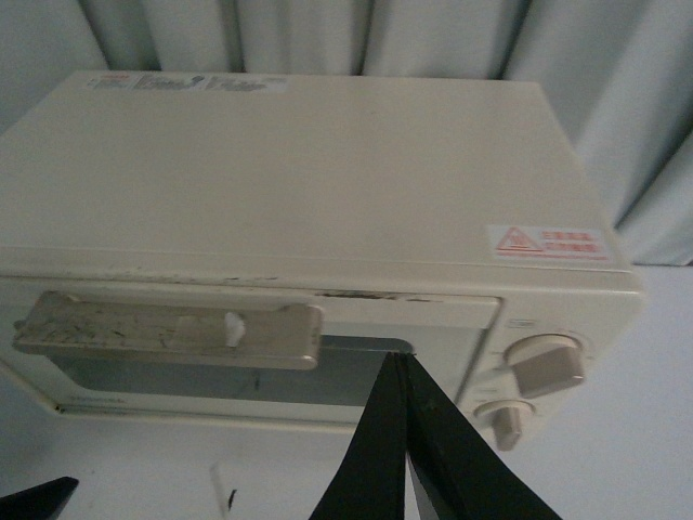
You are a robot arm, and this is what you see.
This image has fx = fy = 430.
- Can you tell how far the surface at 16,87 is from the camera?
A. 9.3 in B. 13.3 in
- B
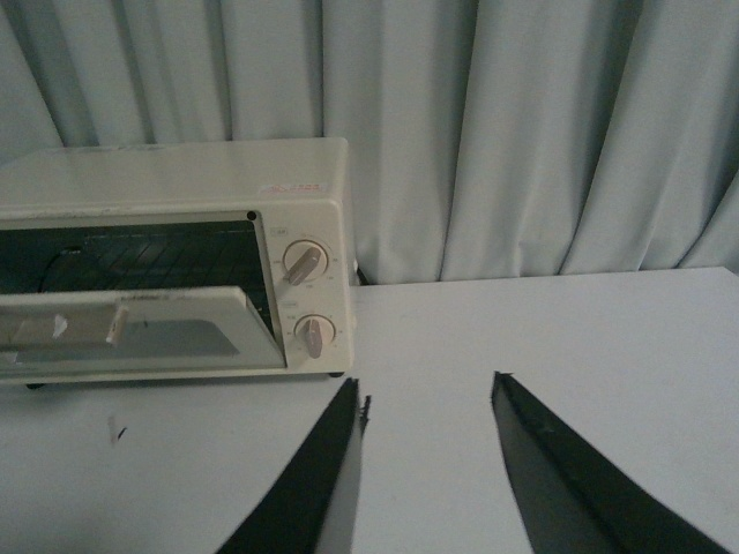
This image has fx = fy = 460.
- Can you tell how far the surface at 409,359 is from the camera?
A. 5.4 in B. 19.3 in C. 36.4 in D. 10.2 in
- B
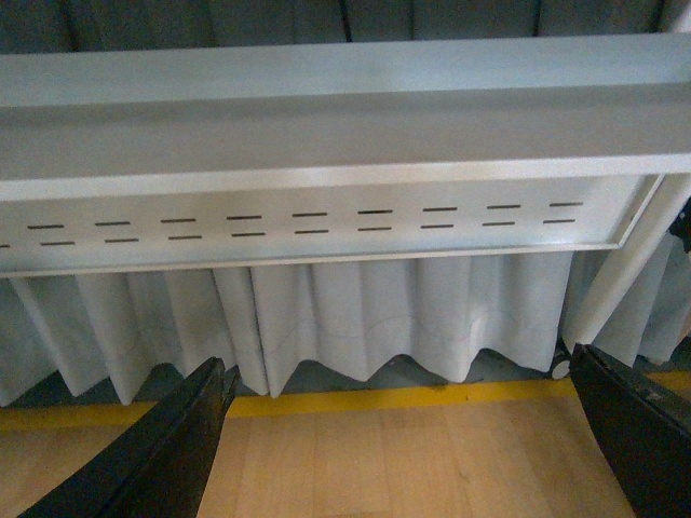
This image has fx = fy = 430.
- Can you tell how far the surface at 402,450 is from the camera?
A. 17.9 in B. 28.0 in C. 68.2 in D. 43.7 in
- B
